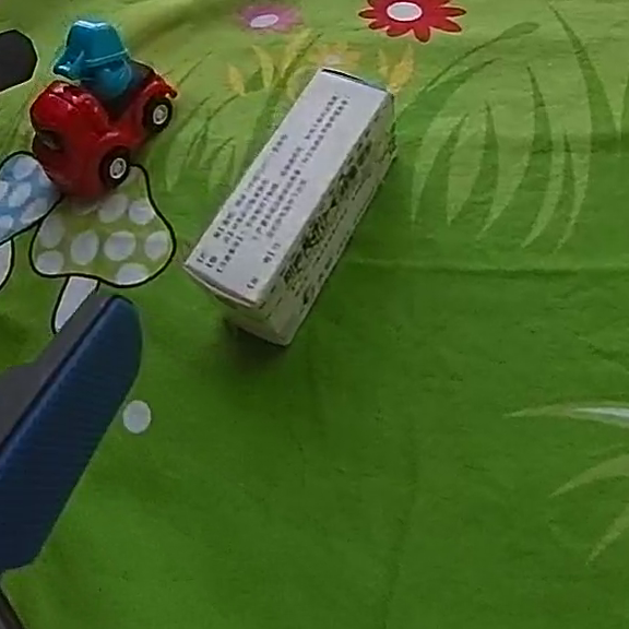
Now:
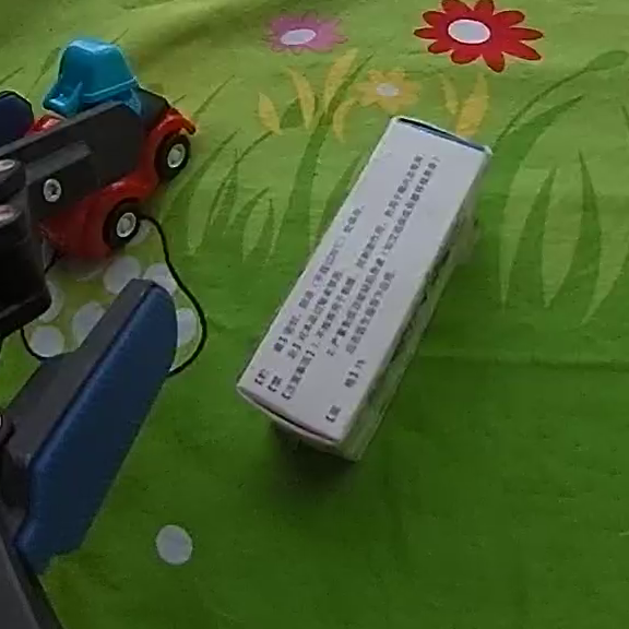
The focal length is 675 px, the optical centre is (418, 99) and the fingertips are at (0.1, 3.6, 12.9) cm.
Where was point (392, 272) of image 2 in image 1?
[306, 179]
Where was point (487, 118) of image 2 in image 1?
[412, 79]
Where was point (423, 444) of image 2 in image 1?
[339, 334]
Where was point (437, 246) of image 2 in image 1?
[342, 161]
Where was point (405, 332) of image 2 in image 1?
[317, 228]
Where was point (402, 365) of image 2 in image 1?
[323, 265]
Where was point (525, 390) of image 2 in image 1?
[426, 291]
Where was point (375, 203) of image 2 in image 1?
[298, 130]
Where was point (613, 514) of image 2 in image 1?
[496, 398]
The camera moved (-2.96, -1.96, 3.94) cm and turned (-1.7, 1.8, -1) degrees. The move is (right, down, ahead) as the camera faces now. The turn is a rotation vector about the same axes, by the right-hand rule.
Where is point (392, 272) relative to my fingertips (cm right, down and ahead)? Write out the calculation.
Same point in image 1: (306, 179)
Lens distortion: small
With the camera's turn undone = (306, 179) rotated by (1.7, -1.8, 1) degrees = (283, 157)
Disparity in y = 157 - 272 = -115 px
Pixels from centre = 157 - 99 = 58 px
Depth = (focal length * move down - pixels from centre * move ahead) / disparity = (675 * (-1.96) - 58 * 3.94) / (-115) = (-1323 - 228.52) / (-115) = -1551.52 / (-115) = 13.5 cm
Right of the camera = (x - centre x) * depth / focal length = (392 - 418) * 13.5 / 675 = -0.5 cm
Down from the camera = (y - centre y) * depth / focal length = (272 - 99) * 13.5 / 675 = 3.5 cm
Offset = (right, down, depth) - fingertips = (-0.5, 3.5, 13.5) - (0.1, 3.6, 12.9) = (-0.6, -0.1, 0.6) cm
Between the fingers? maybe
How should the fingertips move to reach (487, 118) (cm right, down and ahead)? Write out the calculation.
Same point in image 1: (412, 79)
Lens distortion: small
With the camera's turn undone = (412, 79) rotated by (1.7, -1.8, 1) degrees = (391, 59)
Disparity in x = 391 - 487 = -96 px
Pixels from centre = 391 - 418 = -27 px
Depth = (focal length * move right - pixels from centre * move ahead) / disparity = (675 * (-2.96) - (-27) * 3.94) / (-96) = (-1998 - (-106.38)) / (-96) = -1891.62 / (-96) = 19.7 cm
Right of the camera = (x - centre x) * depth / focal length = (487 - 418) * 19.7 / 675 = 2.0 cm
Down from the camera = (y - centre y) * depth / focal length = (118 - 99) * 19.7 / 675 = 0.6 cm
Offset = (right, down, depth) - fingertips = (2.0, 0.6, 19.7) - (0.1, 3.6, 12.9) = (1.9, -3.0, 6.8) cm
Between the fingers? no
